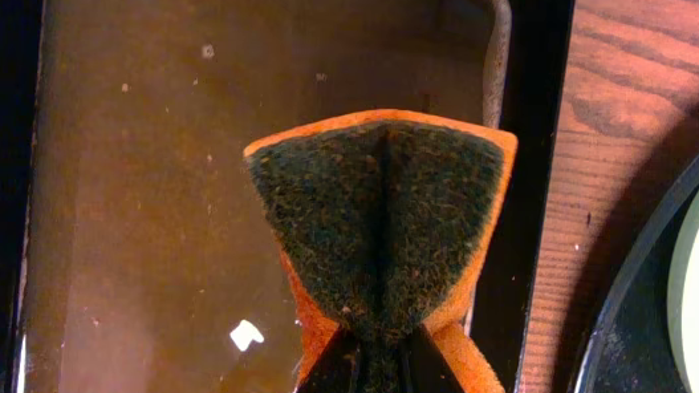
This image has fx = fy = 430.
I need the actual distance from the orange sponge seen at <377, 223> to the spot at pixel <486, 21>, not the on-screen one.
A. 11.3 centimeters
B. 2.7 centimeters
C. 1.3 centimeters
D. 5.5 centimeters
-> A
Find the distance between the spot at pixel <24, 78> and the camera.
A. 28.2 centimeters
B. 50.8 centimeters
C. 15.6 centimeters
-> C
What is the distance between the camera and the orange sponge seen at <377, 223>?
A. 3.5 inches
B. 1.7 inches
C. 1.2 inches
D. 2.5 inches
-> A
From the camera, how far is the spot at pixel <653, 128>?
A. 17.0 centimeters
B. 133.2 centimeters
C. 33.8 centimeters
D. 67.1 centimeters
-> A
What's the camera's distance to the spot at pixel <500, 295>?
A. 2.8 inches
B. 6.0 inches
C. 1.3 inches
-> B
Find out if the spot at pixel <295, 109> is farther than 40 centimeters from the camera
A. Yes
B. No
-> B
